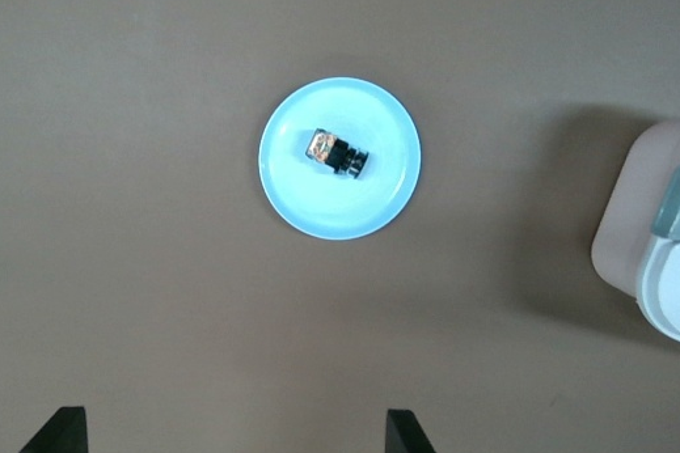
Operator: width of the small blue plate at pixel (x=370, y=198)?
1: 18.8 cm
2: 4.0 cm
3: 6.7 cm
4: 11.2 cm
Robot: 1
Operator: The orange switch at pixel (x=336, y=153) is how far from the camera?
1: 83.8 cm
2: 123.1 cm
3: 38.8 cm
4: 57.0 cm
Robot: 4
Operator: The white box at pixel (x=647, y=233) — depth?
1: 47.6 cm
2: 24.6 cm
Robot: 1
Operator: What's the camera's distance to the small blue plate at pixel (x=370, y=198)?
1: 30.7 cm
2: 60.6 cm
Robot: 2
